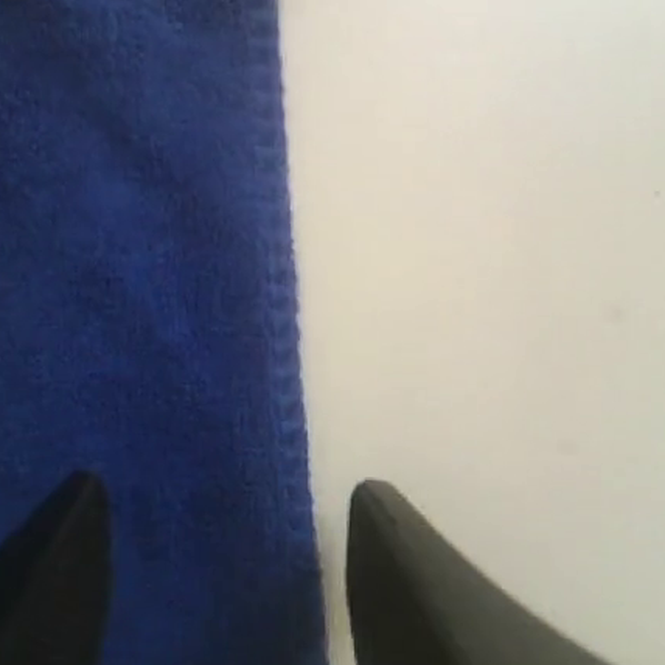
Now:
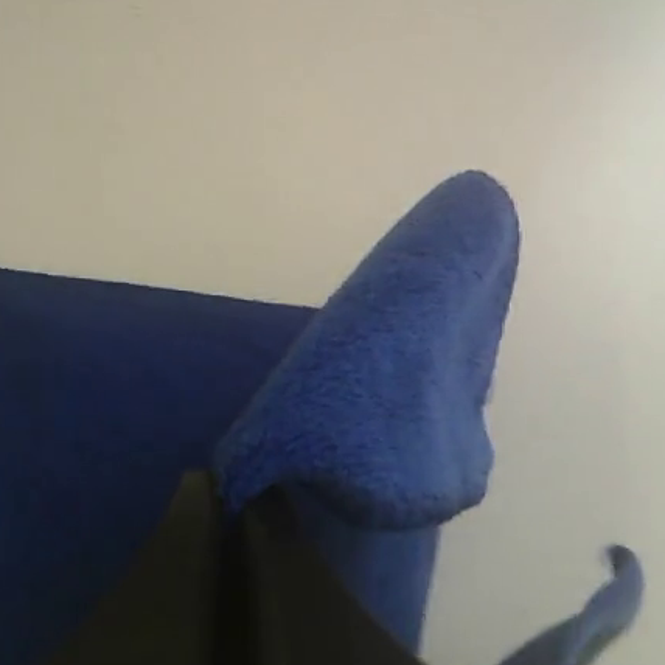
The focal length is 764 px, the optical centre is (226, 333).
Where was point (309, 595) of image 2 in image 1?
on the gripper
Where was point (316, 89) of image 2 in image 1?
out of view
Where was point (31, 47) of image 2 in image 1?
out of view
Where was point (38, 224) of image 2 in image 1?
out of view
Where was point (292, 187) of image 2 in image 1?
out of view
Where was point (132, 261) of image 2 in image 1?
out of view
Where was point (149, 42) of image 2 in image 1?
out of view
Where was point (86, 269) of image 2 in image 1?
out of view
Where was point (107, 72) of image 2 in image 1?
out of view
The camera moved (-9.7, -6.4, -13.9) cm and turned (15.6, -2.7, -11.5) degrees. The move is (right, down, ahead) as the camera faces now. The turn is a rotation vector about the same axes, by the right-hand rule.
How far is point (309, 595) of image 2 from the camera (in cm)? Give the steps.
Match in image 1: it moves with the camera, so can't triangulate
Estimated depth ~ 8.2 cm
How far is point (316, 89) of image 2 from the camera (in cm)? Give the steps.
Match in image 1: out of view, so can't triangulate
Estimated depth ~ 33.7 cm
